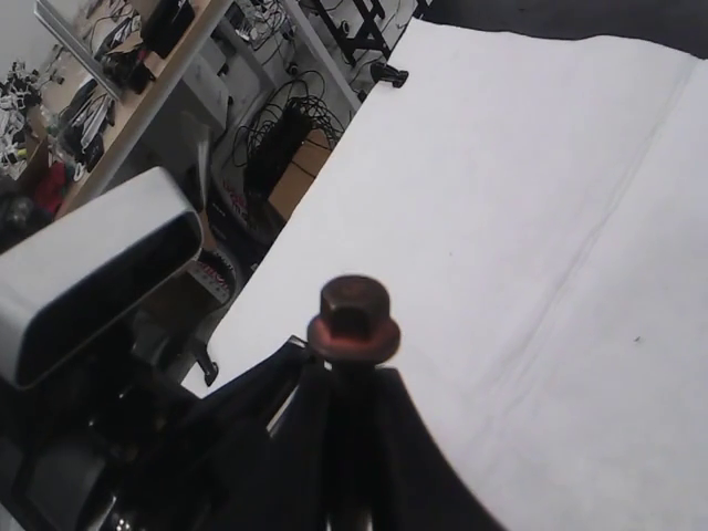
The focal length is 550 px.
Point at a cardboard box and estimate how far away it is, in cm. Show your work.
Position in the image: (311, 157)
Opposite edges: (276, 211), (324, 136)
Apparent span = √((324 − 276)² + (211 − 136)²) = 89 px
Actual span ≈ 28.9 cm
Distance = focal length × actual span / apparent span = 550 × 28.9 / 89 = 178.6 cm
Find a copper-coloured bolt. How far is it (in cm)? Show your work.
Position in the image: (355, 329)
Opposite edges: (352, 361), (357, 276)
Apparent span = √((357 − 352)² + (361 − 276)²) = 85 px
Actual span ≈ 1.5 cm
Distance = focal length × actual span / apparent span = 550 × 1.5 / 85 = 9.7 cm
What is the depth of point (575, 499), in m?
0.340
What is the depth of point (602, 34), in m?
0.533
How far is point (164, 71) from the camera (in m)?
1.295
